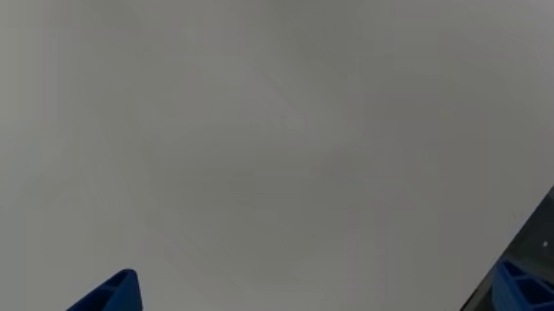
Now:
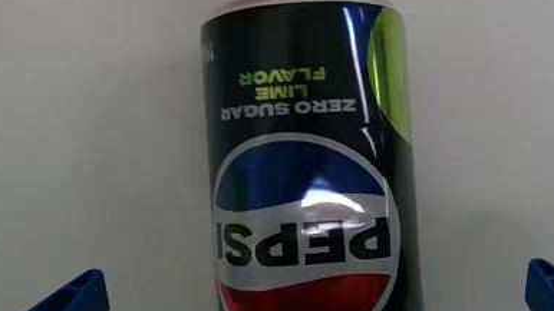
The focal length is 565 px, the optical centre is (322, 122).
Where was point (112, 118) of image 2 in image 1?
out of view
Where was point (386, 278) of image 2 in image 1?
out of view
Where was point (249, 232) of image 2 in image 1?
out of view
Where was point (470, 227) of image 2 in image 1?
out of view
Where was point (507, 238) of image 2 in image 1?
out of view
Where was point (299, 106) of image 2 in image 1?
out of view
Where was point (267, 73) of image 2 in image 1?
out of view
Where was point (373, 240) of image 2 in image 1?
out of view
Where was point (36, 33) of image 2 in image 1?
out of view
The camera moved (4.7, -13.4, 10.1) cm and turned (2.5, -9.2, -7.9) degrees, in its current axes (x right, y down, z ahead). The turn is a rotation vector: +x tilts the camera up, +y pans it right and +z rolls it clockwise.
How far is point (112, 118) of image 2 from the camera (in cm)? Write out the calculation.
Match in image 1: out of view, so can't triangulate
Estimated depth ≈ 16.7 cm
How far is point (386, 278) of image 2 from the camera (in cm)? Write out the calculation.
Match in image 1: out of view, so can't triangulate
Estimated depth ≈ 12.2 cm
